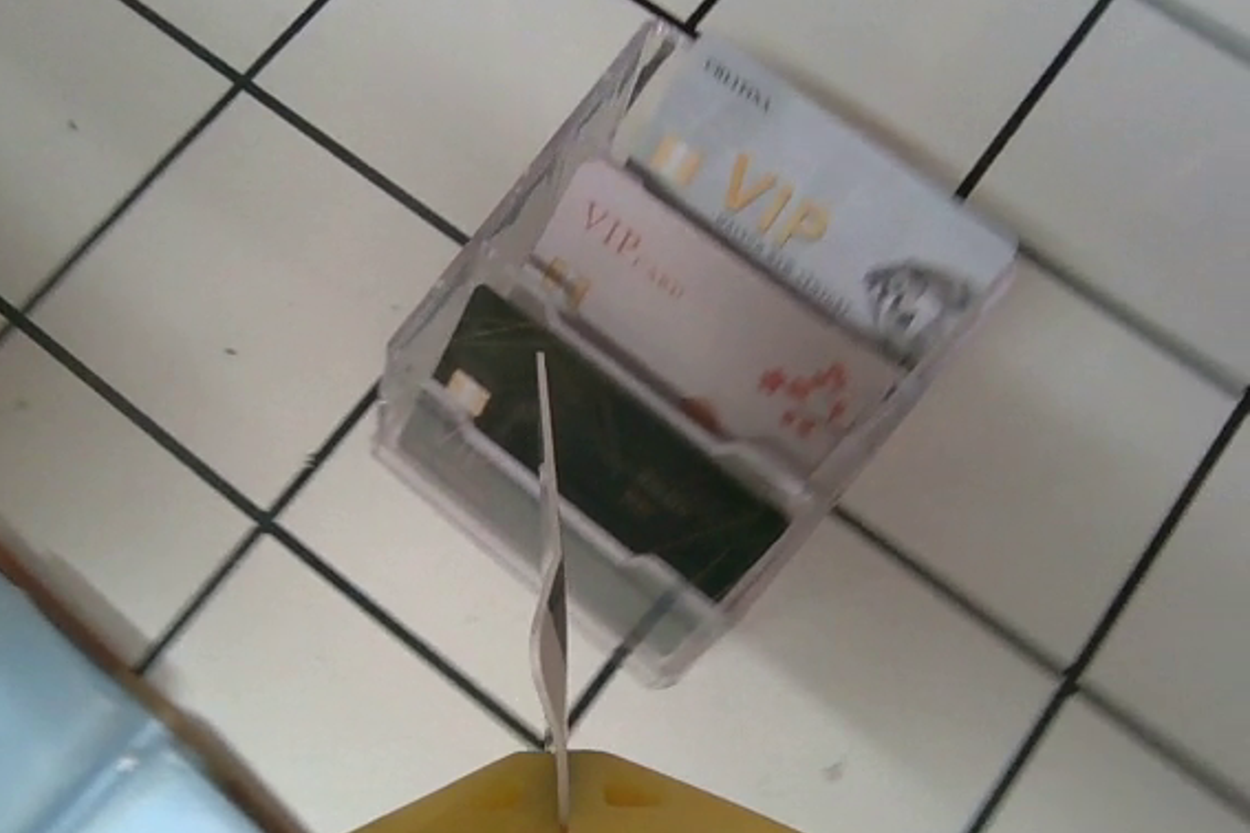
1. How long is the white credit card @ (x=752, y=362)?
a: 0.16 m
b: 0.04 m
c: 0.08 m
c
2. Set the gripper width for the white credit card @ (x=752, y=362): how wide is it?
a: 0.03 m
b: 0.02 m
a
